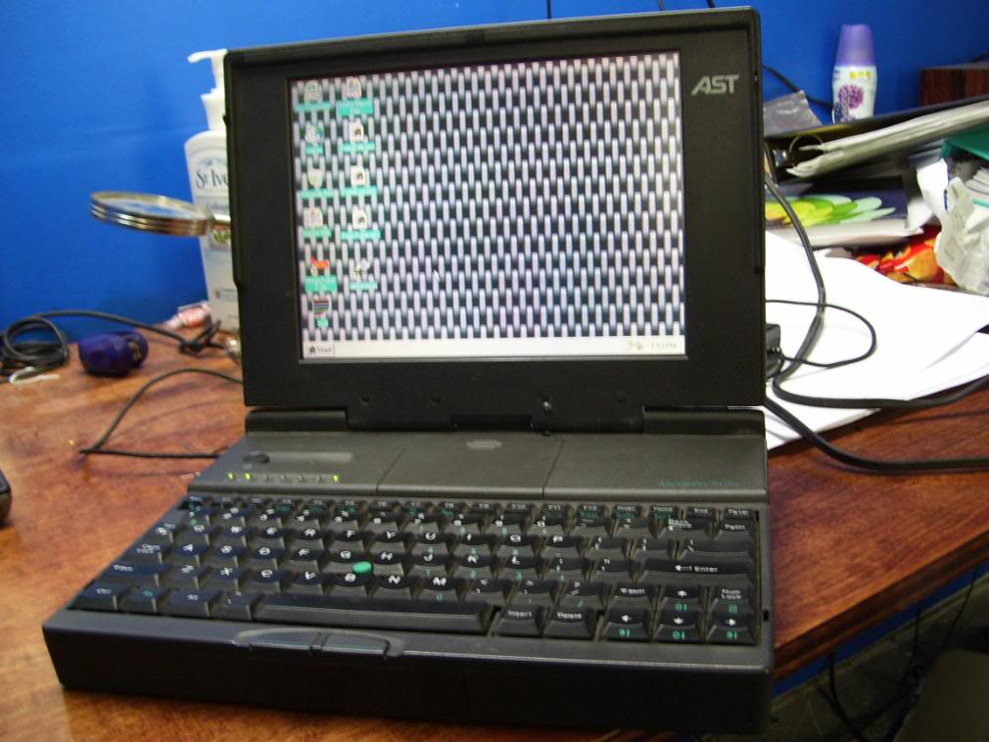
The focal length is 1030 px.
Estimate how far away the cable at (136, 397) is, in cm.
71.8
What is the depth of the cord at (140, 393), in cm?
71.8
